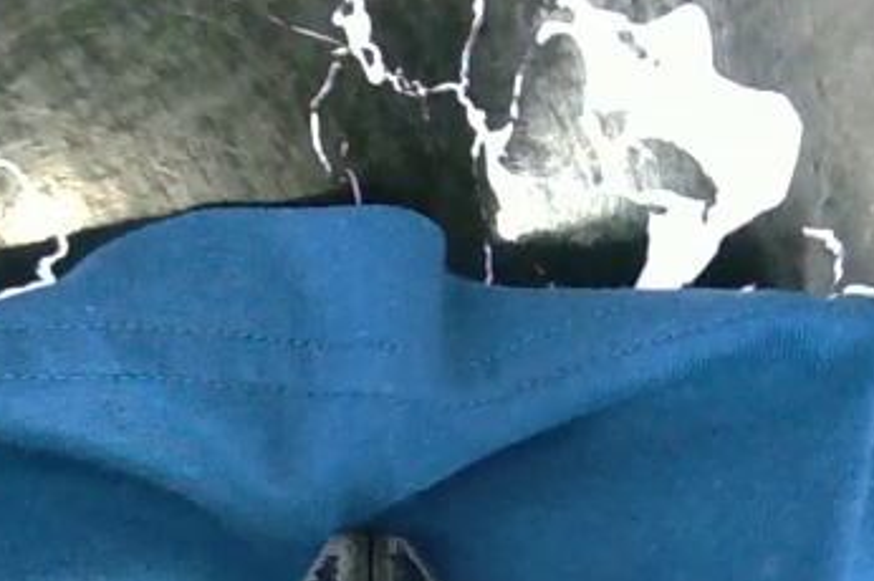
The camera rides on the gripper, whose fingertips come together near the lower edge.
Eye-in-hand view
Prompt: The blue cloth at (718, 514): nearer than 0.1 metres to the end effector's fingertips? (yes/no)
Response: yes

